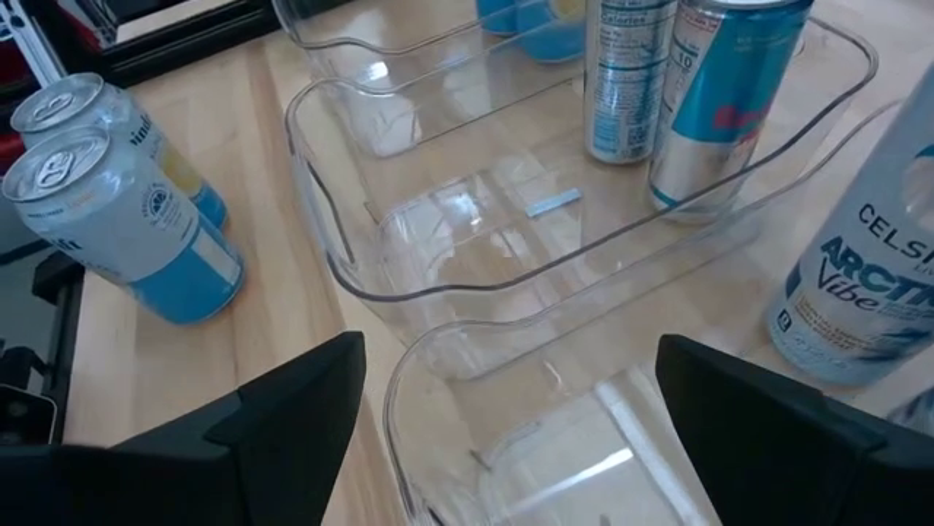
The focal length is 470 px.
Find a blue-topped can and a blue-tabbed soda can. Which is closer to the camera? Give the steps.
Blue-topped can: at (552, 24), depth: about 39.8 cm
Blue-tabbed soda can: at (95, 197), depth: about 23.6 cm
Comparison: 23.6 < 39.8
Closer to the camera: blue-tabbed soda can
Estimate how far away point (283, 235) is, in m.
0.354
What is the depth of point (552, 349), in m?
0.264
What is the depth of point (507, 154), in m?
0.364
